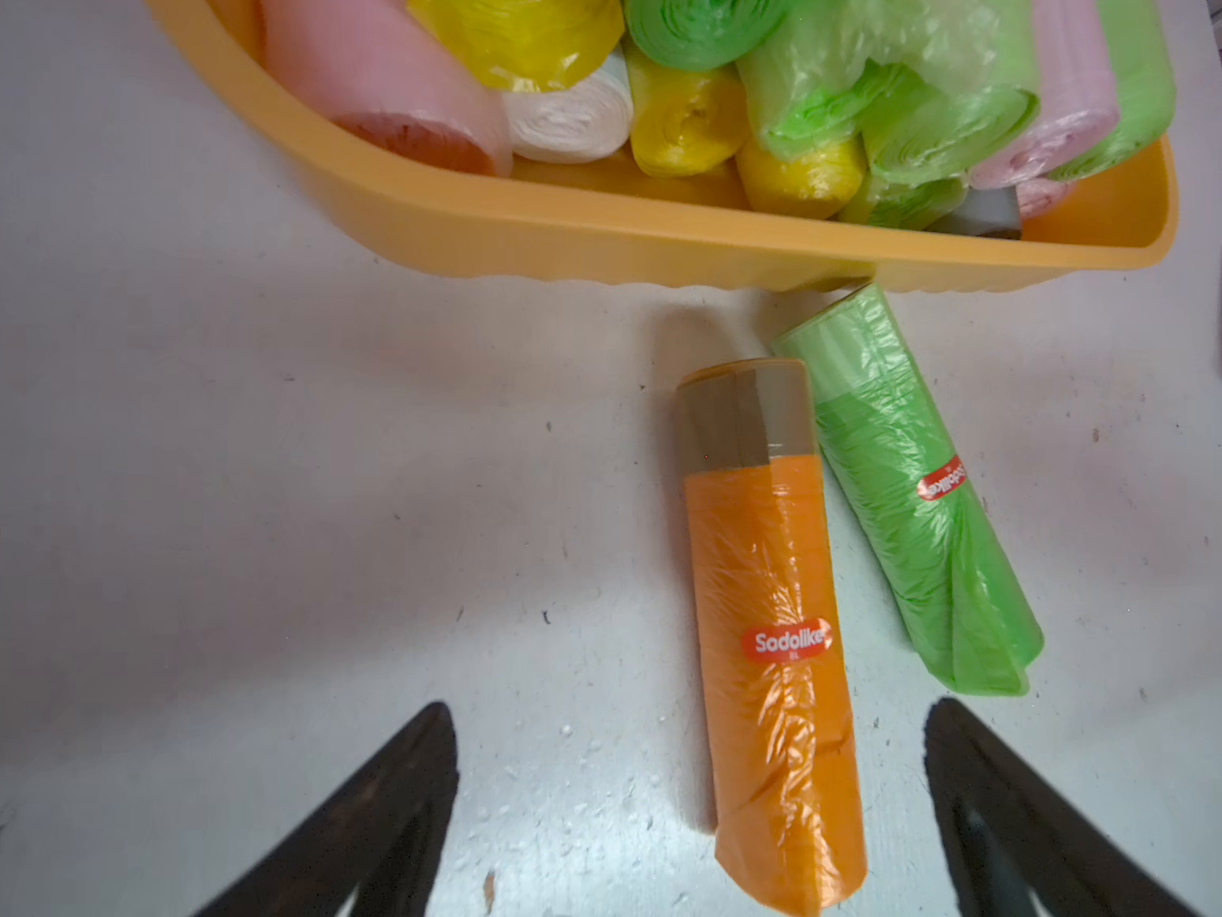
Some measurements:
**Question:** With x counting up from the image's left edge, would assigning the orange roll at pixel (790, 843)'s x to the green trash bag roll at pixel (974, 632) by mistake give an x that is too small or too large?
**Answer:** too small

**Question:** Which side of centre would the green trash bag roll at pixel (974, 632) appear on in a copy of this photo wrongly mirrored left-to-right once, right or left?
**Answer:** left

